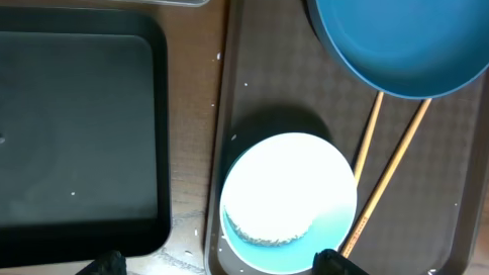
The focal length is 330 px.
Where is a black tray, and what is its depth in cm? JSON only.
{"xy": [29, 85], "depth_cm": 26.2}
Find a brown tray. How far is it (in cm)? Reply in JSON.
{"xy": [290, 91], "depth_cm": 30.5}
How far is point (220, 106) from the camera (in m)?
0.292
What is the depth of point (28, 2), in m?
0.251
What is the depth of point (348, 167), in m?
0.274
